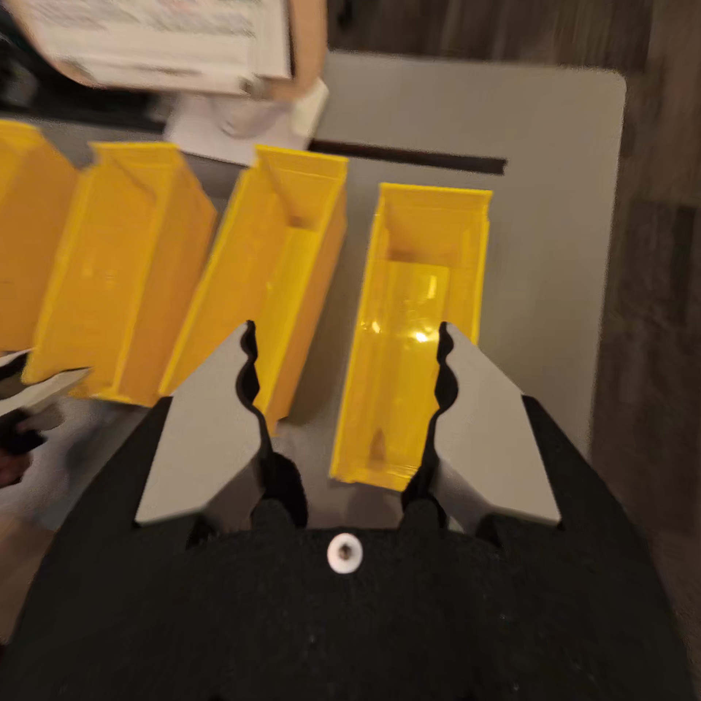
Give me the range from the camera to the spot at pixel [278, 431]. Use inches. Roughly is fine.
14 in
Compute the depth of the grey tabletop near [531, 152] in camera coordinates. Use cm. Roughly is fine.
39 cm
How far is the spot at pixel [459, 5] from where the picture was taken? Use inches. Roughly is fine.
48 in
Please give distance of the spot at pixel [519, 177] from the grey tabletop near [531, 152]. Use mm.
41 mm
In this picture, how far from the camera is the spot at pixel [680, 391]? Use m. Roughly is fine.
0.86 m
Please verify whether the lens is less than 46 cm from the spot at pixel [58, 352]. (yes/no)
yes
